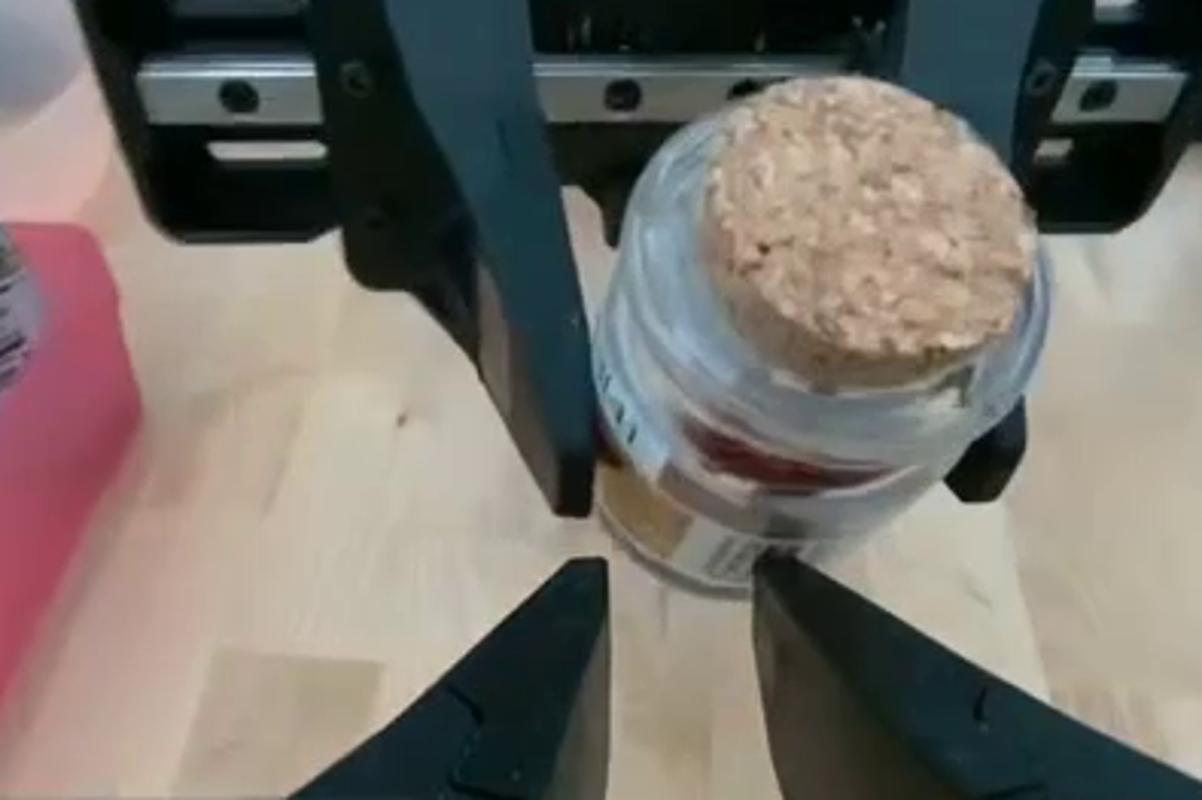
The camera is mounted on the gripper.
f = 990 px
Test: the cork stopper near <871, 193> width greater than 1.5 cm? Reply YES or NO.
YES
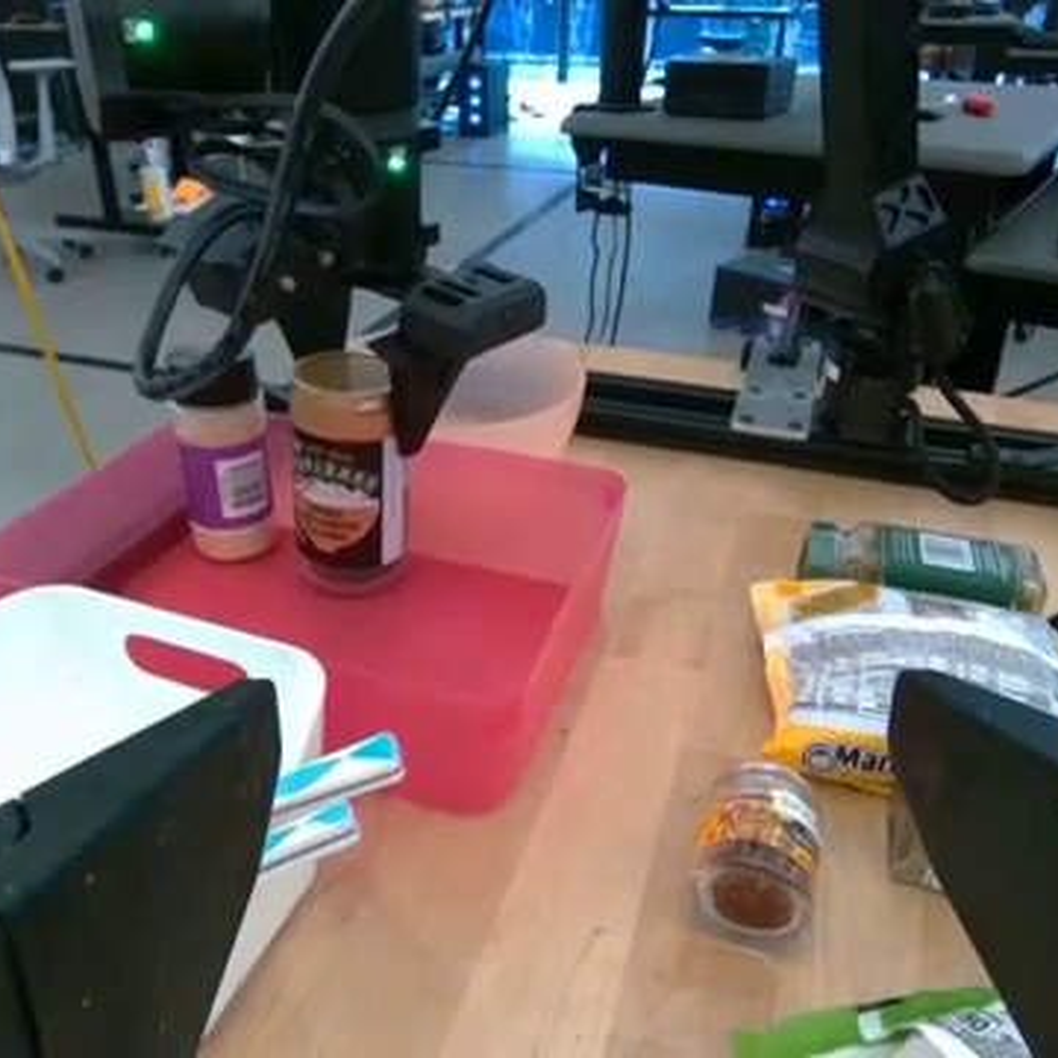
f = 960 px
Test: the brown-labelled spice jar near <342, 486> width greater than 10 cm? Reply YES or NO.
NO
